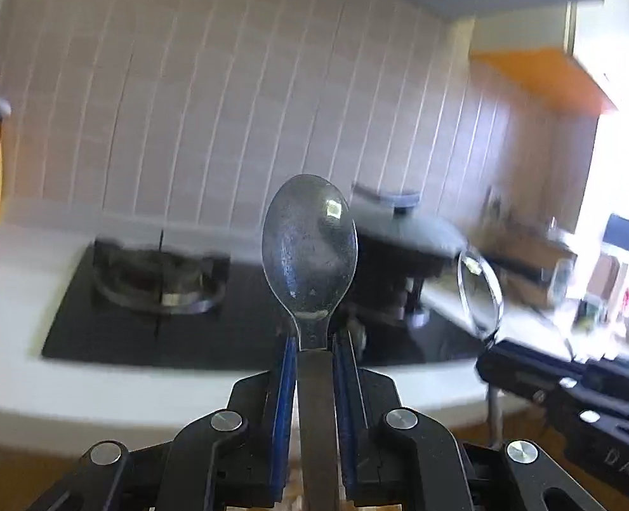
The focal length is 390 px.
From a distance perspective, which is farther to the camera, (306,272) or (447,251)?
(447,251)

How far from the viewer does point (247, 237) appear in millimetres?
907

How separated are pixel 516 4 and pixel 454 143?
0.461 metres

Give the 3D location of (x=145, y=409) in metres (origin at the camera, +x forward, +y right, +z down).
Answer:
(0.321, -0.158, 0.145)

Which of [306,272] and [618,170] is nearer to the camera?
[306,272]

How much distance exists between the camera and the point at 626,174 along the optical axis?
118.4 cm

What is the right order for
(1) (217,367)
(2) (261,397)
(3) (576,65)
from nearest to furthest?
(2) (261,397) → (1) (217,367) → (3) (576,65)

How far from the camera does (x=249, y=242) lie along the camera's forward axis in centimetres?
90.0

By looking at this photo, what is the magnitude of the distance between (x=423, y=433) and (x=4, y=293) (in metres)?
0.563

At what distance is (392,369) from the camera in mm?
520

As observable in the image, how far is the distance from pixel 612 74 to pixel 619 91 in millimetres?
87

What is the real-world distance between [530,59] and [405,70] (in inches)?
14.32

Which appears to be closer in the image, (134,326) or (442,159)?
(134,326)

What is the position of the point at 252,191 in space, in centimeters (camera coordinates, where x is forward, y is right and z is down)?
(88.9, -14.3, -14.8)

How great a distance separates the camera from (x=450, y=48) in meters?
0.966

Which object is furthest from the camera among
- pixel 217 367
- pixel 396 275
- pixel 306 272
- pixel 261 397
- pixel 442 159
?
pixel 442 159

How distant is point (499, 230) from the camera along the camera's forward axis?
1.169 meters

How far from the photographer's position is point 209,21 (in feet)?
2.359

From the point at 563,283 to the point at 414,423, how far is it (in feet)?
3.862

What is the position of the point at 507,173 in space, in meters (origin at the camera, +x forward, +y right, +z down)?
(1.194, 0.657, -0.277)

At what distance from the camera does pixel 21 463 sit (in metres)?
0.267

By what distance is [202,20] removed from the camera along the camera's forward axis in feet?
2.341

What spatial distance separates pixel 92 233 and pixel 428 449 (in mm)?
851
